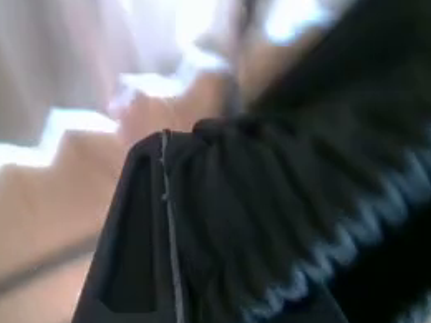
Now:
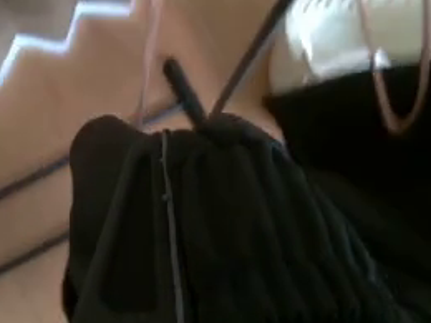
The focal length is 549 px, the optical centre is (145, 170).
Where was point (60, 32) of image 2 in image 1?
[39, 144]
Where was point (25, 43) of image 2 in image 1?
[2, 158]
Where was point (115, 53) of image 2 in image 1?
[95, 168]
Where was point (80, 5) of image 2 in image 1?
[63, 122]
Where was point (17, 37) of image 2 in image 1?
out of view
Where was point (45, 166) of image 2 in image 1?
[10, 281]
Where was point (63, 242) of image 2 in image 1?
out of view
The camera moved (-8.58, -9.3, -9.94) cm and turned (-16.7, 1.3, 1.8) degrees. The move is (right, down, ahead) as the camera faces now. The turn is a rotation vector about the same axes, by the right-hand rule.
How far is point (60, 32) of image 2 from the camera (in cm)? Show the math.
Same point in image 1: (39, 144)
Lens distortion: small
Corrected for the turn = (39, 144) rotated by (16.7, -1.3, -1.8) degrees = (16, -20)
Shift in y = -20 - 32 = -52 px
Pixels from centre = -20 - 170 = -190 px
Depth = (focal length * move down - pixels from centre * move ahead) / shift = (549 * (-9.3) - (-190) * (-9.94)) / (-52) = (-5105.7 - 1888.6) / (-52) = -6994.3 / (-52) = 134.5 cm
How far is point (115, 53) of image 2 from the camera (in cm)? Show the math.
Same point in image 1: (95, 168)
Lens distortion: small
Corrected for the turn = (95, 168) rotated by (16.7, -1.3, -1.8) degrees = (77, 5)
Shift in y = 5 - 53 = -48 px
Pixels from centre = 5 - 170 = -165 px
Depth = (focal length * move down - pixels from centre * move ahead) / shift = (549 * (-9.3) - (-165) * (-9.94)) / (-48) = (-5105.7 - 1640.1) / (-48) = -6745.8 / (-48) = 140.5 cm
